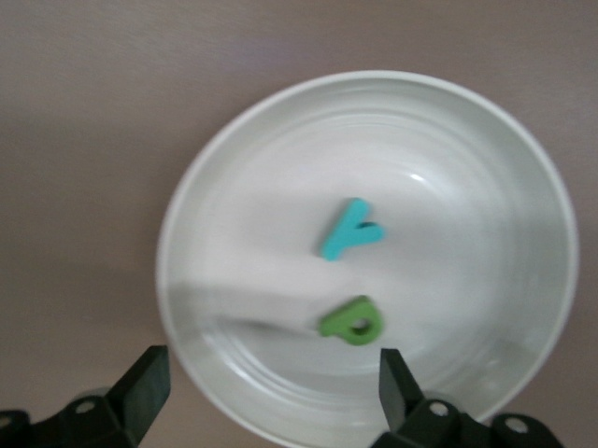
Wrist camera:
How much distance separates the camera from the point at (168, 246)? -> 167 mm.
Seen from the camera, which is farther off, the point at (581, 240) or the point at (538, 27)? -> The point at (581, 240).
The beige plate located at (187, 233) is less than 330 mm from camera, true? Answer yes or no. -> Yes.
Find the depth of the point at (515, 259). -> 183 mm.
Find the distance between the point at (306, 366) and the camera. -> 207 mm.
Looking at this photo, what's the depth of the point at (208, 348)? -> 192 mm.
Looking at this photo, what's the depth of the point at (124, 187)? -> 186 mm.
